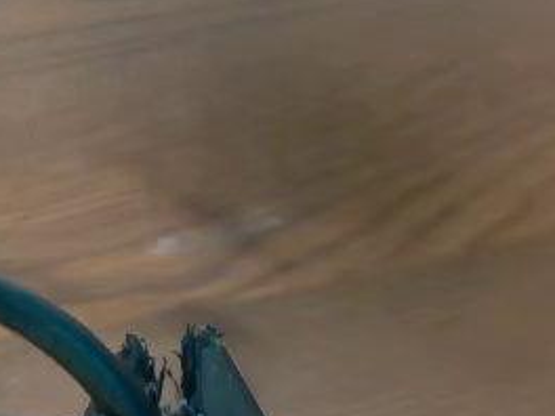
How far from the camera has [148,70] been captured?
18.44 inches

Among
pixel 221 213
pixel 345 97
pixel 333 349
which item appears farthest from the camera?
pixel 345 97

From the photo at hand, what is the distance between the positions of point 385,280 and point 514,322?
72 millimetres

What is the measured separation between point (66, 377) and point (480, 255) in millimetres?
253

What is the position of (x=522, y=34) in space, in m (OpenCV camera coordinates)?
(0.162, -0.118, 0.489)

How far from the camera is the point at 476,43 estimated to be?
48.6 centimetres

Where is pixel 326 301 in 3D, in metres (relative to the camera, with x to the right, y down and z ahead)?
(0.027, 0.054, 0.416)

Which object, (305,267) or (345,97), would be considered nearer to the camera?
(305,267)

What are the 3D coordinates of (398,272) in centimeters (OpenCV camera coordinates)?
(6.8, 3.7, 42.5)

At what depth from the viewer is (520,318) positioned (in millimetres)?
418

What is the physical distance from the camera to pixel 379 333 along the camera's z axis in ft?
1.348

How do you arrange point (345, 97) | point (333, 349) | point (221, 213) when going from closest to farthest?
point (333, 349), point (221, 213), point (345, 97)

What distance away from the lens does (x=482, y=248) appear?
432 millimetres

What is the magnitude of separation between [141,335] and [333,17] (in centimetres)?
25.7

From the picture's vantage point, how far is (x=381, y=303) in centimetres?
41.7

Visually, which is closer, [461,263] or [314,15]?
[461,263]

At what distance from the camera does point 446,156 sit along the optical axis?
453 mm

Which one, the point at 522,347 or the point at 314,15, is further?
the point at 314,15

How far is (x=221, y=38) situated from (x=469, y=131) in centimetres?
17.6

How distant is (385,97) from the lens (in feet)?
1.534

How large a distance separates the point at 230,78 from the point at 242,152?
0.057 m

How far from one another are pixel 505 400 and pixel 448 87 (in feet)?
0.645

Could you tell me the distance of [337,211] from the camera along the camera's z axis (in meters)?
0.437
